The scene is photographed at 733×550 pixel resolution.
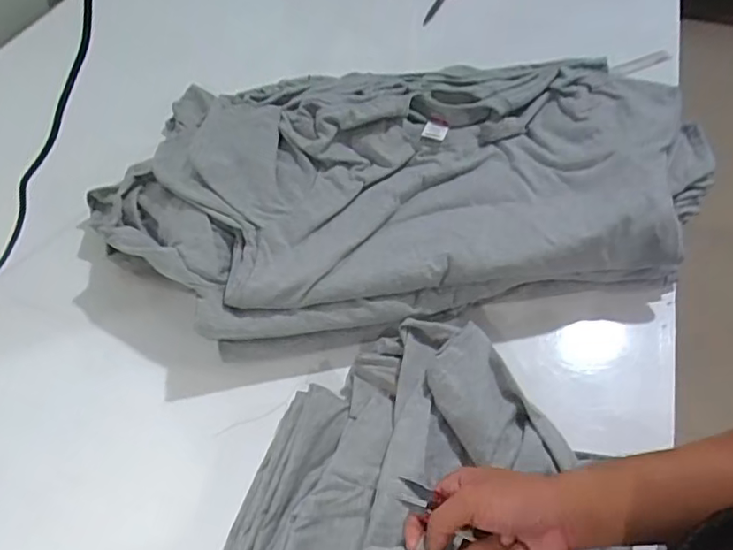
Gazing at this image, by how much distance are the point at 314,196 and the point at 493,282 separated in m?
0.247

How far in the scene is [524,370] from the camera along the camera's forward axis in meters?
0.649

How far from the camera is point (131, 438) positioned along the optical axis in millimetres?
614

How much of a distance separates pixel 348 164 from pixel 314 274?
178 mm

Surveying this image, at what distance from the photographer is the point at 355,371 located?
2.038ft

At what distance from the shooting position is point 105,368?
2.182ft

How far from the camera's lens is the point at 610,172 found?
64.5 centimetres

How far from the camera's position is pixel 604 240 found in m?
0.612

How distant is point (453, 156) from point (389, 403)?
1.053 ft

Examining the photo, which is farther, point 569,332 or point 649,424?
point 569,332

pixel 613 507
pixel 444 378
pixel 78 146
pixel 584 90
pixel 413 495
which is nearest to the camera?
pixel 613 507

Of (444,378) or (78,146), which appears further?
(78,146)

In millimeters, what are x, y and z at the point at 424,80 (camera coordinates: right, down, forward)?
(79, -263, 758)

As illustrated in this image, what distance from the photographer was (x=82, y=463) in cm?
60.1

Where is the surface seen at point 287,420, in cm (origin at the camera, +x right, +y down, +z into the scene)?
(-8.1, 15.0, 58.3)

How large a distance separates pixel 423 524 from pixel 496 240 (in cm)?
32.5

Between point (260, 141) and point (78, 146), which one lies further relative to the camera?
point (78, 146)

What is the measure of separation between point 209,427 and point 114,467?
10.2cm

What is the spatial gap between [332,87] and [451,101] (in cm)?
15.8

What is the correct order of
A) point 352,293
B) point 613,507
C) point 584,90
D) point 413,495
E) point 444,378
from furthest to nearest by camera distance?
point 584,90 → point 352,293 → point 444,378 → point 413,495 → point 613,507

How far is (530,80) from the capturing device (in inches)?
28.54

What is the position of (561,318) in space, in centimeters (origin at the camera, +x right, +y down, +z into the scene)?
(24.2, 5.4, 68.6)

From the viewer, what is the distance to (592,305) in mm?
682
